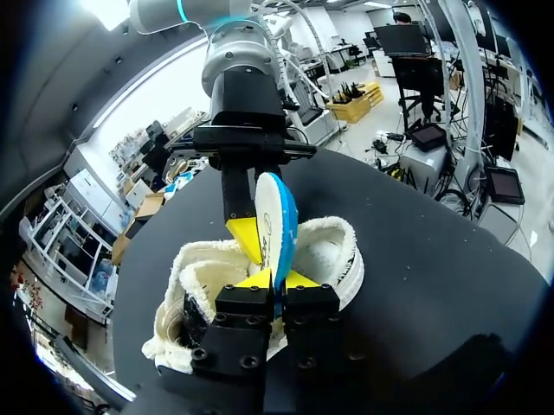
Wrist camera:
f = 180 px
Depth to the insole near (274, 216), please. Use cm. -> 10.2 cm.
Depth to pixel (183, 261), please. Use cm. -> 11.1 cm.
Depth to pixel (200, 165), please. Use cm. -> 124.8 cm.
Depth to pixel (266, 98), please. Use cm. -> 14.4 cm.
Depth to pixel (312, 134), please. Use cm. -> 160.8 cm.
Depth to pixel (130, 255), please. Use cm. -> 43.6 cm.
